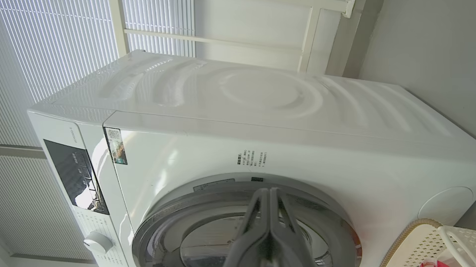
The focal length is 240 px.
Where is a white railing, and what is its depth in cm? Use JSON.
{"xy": [313, 1], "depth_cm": 104.1}
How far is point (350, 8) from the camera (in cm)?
102.4
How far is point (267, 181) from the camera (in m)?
0.42
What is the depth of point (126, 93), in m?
0.48
